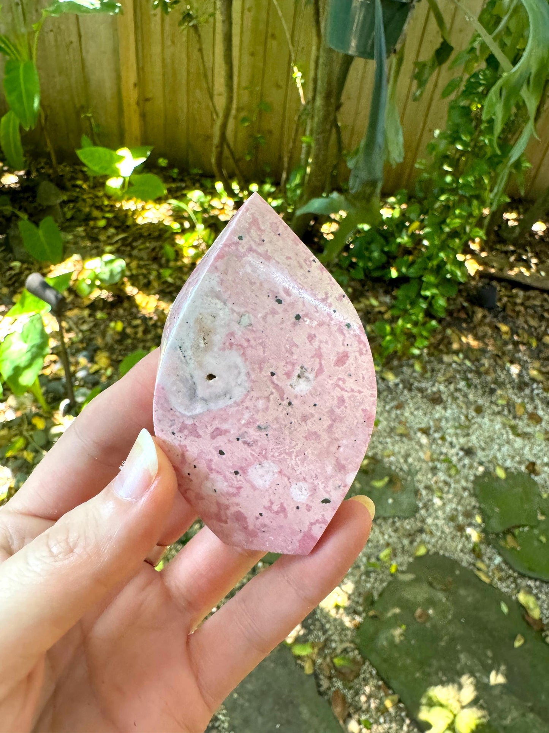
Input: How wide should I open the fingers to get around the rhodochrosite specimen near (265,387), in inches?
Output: 2.2 inches
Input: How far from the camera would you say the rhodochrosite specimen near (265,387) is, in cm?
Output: 19.9 centimeters
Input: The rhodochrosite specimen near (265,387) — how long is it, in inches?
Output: 3.7 inches
